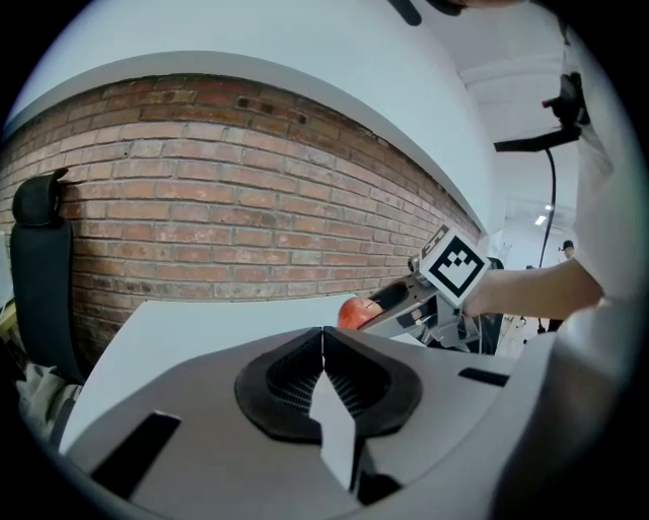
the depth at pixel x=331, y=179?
19.7 in.
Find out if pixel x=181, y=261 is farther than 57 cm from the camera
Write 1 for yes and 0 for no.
0
